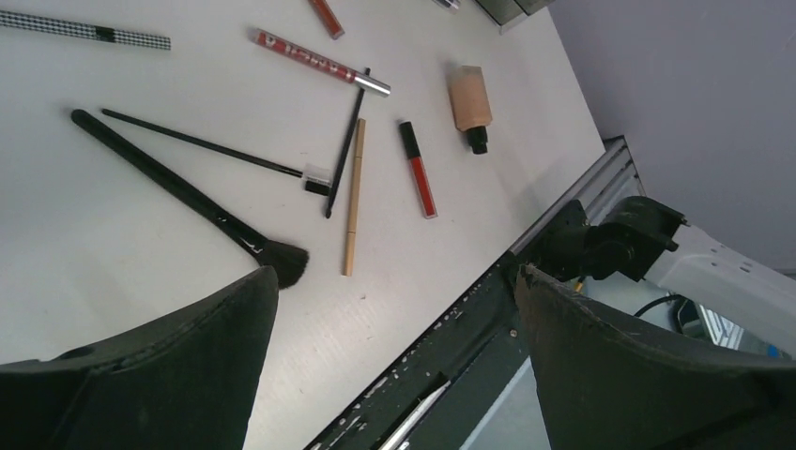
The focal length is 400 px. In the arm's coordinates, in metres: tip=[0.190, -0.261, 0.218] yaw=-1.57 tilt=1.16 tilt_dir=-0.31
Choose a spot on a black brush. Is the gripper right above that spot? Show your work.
Black brush: at (277, 255)
Spot straight below the gripper: (245, 288)
Offset right in the picture ≈ 0.021 m
Offset up in the picture ≈ 0.026 m
Picture right, in the arm's axes = (cos(yaw), sin(yaw)) = (cos(-1.57), sin(-1.57)) = (0.001, -1.000)
Picture up, in the arm's axes = (-sin(yaw), cos(yaw)) = (1.000, 0.001)
Move = offset right * picture right + offset up * picture up = 0.021 * (0.001, -1.000) + 0.026 * (1.000, 0.001) = (0.026, -0.021) m
Target = tip + move = (0.190, -0.261) + (0.026, -0.021) = (0.216, -0.282) m
Length of the move = sqrt(0.026^2 + (-0.021)^2) = 0.033 m
Lined up (within 0.02 m)? 0.033 >= 0.02, so no
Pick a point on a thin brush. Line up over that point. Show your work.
Thin brush: at (316, 185)
Spot straight below the gripper: (245, 288)
Offset right in the picture ≈ 0.055 m
Offset up in the picture ≈ 0.092 m
Picture right, in the arm's axes = (cos(yaw), sin(yaw)) = (cos(-1.57), sin(-1.57)) = (0.001, -1.000)
Picture up, in the arm's axes = (-sin(yaw), cos(yaw)) = (1.000, 0.001)
Move = offset right * picture right + offset up * picture up = 0.055 * (0.001, -1.000) + 0.092 * (1.000, 0.001) = (0.092, -0.055) m
Target = tip + move = (0.190, -0.261) + (0.092, -0.055) = (0.282, -0.316) m
Length of the move = sqrt(0.092^2 + (-0.055)^2) = 0.107 m
Lined up before the move (within 0.02 m)? 0.107 >= 0.02, so no
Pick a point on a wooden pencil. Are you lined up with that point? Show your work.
Wooden pencil: at (360, 122)
Spot straight below the gripper: (245, 288)
Offset right in the picture ≈ 0.097 m
Offset up in the picture ≈ 0.161 m
Picture right, in the arm's axes = (cos(yaw), sin(yaw)) = (cos(-1.57), sin(-1.57)) = (0.001, -1.000)
Picture up, in the arm's axes = (-sin(yaw), cos(yaw)) = (1.000, 0.001)
Move = offset right * picture right + offset up * picture up = 0.097 * (0.001, -1.000) + 0.161 * (1.000, 0.001) = (0.161, -0.097) m
Target = tip + move = (0.190, -0.261) + (0.161, -0.097) = (0.351, -0.358) m
Length of the move = sqrt(0.161^2 + (-0.097)^2) = 0.188 m
Lined up (within 0.02 m)? 0.188 >= 0.02, so no
